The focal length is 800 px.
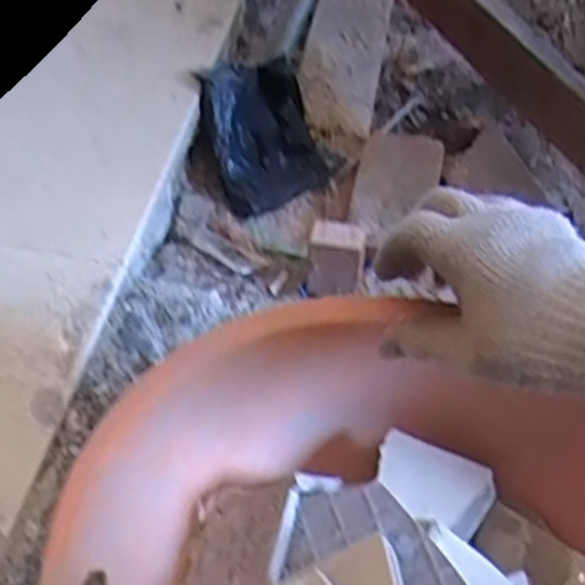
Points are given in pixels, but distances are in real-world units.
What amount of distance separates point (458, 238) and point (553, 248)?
0.052 m

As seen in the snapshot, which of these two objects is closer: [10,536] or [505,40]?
[10,536]

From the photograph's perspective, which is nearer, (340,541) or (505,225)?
(505,225)

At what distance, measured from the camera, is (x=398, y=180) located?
86.2cm

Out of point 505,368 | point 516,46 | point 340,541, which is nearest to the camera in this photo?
point 505,368

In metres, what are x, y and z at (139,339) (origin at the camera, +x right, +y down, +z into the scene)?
(-0.133, 0.041, 0.694)

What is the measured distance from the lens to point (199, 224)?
86.2cm

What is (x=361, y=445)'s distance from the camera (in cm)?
58.7

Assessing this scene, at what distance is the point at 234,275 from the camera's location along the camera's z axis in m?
0.832

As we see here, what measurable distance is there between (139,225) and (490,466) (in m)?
0.401

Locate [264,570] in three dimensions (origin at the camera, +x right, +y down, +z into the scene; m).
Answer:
(-0.018, 0.174, 0.493)

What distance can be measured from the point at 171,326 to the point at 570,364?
386 millimetres

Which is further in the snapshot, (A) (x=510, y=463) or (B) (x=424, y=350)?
(A) (x=510, y=463)

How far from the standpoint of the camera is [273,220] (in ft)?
2.906

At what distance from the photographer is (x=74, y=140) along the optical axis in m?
0.823

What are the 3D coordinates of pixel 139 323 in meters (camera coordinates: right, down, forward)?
(-0.134, 0.027, 0.704)

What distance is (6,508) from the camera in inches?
22.83

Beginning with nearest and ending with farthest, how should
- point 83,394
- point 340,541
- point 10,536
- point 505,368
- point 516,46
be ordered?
point 505,368 < point 340,541 < point 10,536 < point 83,394 < point 516,46

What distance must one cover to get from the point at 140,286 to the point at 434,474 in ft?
1.079

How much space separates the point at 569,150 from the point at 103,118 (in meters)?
0.478

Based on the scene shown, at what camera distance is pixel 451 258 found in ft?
1.418

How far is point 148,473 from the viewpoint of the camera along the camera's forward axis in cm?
50.2

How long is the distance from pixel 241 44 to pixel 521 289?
2.531 feet
